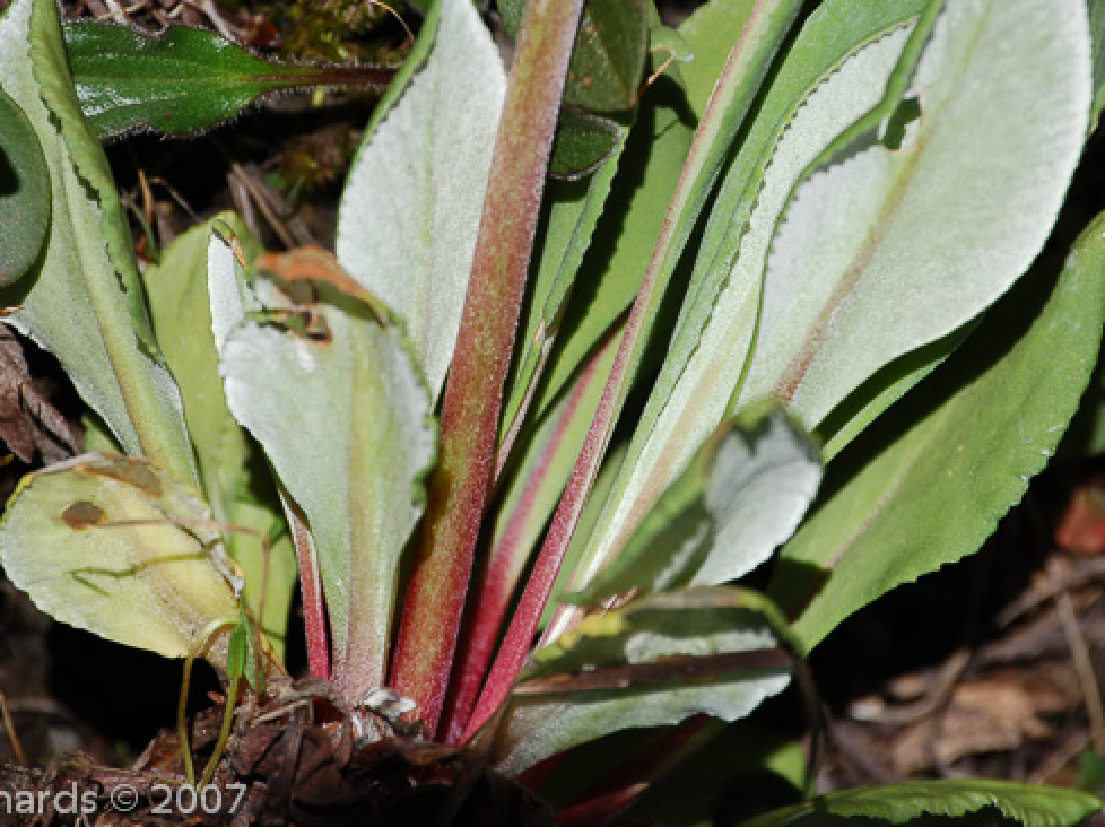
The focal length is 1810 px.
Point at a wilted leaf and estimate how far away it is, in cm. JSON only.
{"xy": [215, 423], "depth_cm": 27.9}
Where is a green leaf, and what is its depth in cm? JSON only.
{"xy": [771, 179], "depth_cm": 25.7}
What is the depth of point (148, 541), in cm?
26.2
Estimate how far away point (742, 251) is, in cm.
25.8
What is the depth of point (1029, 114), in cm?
23.5
